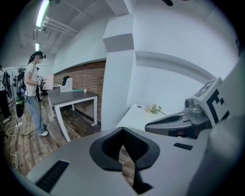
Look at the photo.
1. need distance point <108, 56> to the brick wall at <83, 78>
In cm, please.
97.8cm
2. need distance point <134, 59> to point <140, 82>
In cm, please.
33.0cm
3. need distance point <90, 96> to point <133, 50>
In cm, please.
99.8cm
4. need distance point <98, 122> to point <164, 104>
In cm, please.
142.9cm
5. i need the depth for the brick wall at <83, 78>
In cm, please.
129.1cm
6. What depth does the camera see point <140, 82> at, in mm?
824mm
